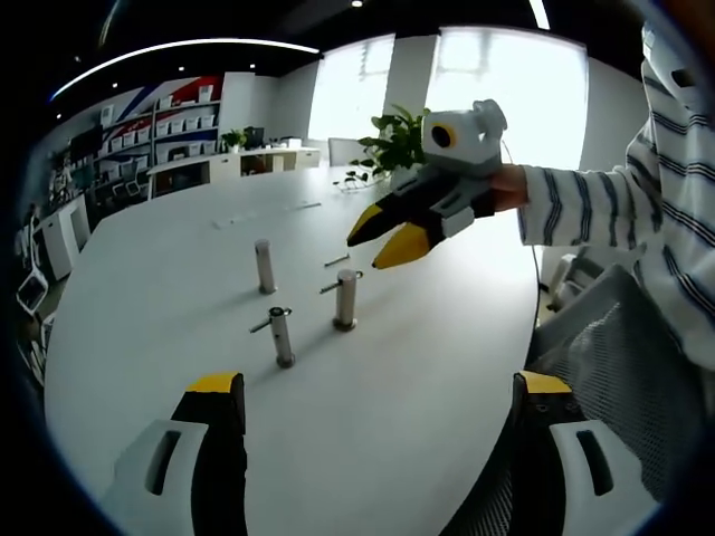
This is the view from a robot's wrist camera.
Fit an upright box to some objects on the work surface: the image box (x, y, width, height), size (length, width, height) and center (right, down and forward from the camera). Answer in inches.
metal cylindrical pin: [268, 307, 27, 61], [0.6, 0.4, 2.5], [-2.5, 2.5, 7.4] in

